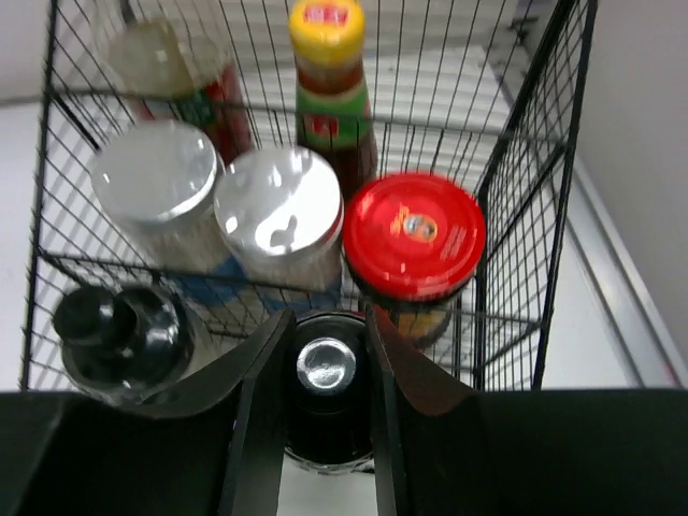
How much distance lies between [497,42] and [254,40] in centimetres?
29.3

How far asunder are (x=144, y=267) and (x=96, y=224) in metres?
0.24

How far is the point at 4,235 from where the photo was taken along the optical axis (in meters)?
0.40

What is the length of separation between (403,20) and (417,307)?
0.43 meters

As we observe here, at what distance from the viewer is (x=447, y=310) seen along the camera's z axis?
19.5 centimetres

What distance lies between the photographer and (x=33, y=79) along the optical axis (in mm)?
470

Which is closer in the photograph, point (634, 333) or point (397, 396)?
point (397, 396)

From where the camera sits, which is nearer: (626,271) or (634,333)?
(634,333)

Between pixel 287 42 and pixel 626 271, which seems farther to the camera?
pixel 287 42

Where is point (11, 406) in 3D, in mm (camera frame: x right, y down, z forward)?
(-27, 12, 33)

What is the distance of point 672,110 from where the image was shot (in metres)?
0.37

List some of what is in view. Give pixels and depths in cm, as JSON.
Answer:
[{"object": "red-lidded jar", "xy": [414, 234], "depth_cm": 18.7}, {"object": "dark-capped bottle", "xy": [326, 370], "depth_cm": 11.7}]

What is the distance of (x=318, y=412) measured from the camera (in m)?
0.12

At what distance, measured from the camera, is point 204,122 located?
0.752 ft

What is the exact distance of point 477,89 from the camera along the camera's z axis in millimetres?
461

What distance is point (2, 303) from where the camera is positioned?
1.198 feet

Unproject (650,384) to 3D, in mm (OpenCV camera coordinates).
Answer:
(241, 98, 332)

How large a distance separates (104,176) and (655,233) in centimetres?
43.7
